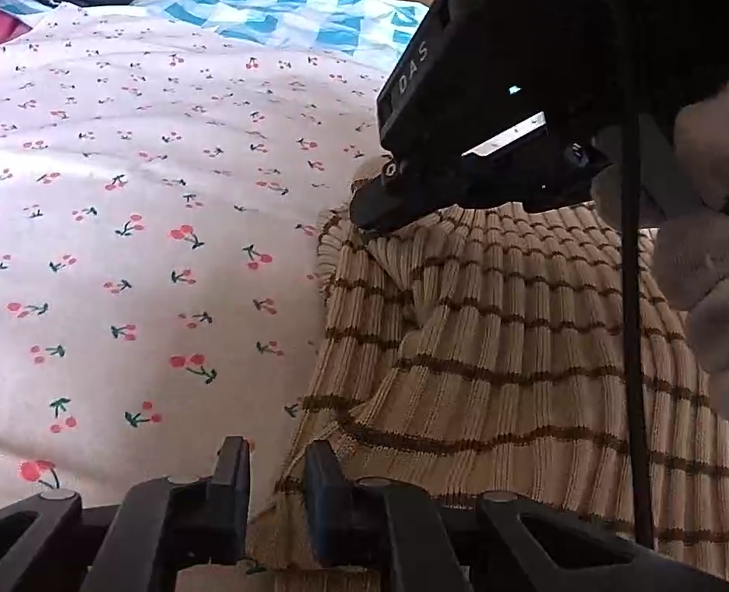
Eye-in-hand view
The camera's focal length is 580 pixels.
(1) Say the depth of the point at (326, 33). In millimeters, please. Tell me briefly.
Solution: Looking through the camera, the point at (326, 33) is about 716 millimeters away.
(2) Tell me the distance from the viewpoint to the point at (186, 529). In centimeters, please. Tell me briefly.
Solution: The range from the camera to the point at (186, 529) is 8.7 centimeters.
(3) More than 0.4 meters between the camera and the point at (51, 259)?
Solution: Nope.
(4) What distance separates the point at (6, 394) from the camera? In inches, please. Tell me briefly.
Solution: The depth of the point at (6, 394) is 7.0 inches.
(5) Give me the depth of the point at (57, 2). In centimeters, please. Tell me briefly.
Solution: From the lens, the point at (57, 2) is about 61.2 centimeters away.
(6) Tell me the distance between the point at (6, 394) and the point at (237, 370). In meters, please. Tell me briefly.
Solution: A string stretched from the point at (6, 394) to the point at (237, 370) would measure 0.089 meters.
